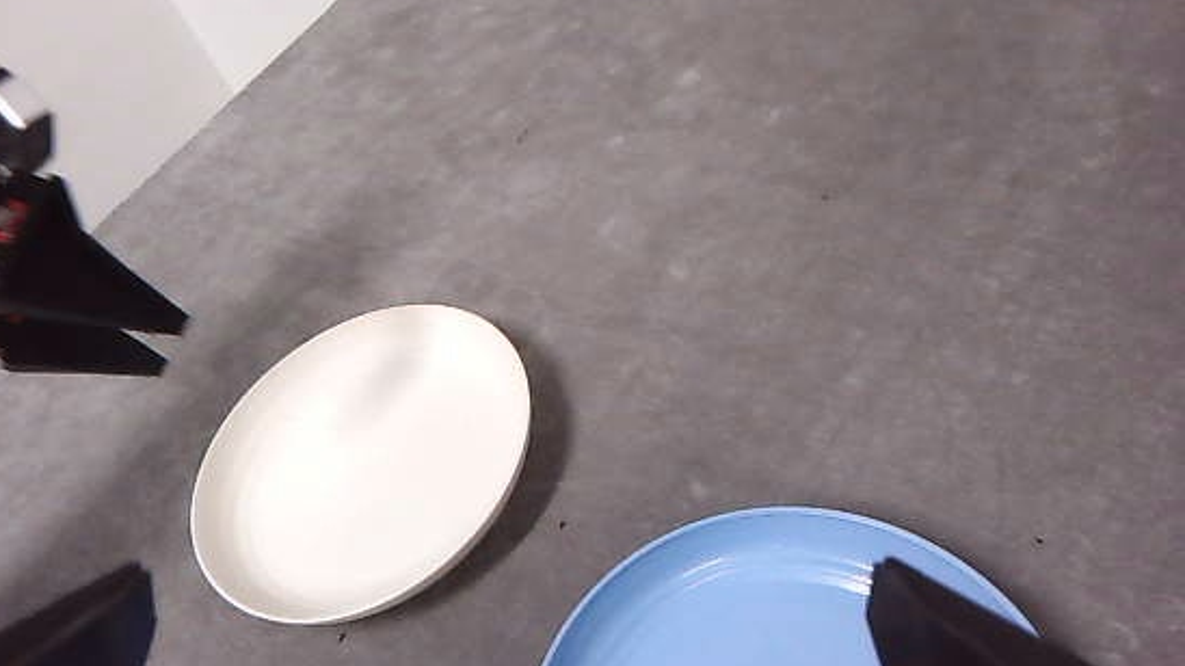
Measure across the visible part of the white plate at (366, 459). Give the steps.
Actual size ≈ 19.9 cm
Opposite edges: (228, 600), (497, 331)
Size in the image = √((497 − 228)² + (600 − 331)²) = 380 px
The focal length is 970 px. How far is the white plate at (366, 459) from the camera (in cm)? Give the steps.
Depth = focal length × actual size / size in the image = 970 × 19.9 / 380 = 50.8 cm
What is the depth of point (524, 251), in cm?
61.2
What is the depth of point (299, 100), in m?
0.836
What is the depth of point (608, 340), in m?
0.537
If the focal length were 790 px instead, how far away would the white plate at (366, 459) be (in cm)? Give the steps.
Depth = focal length × actual size / size in the image = 790 × 19.9 / 380 = 41.4 cm
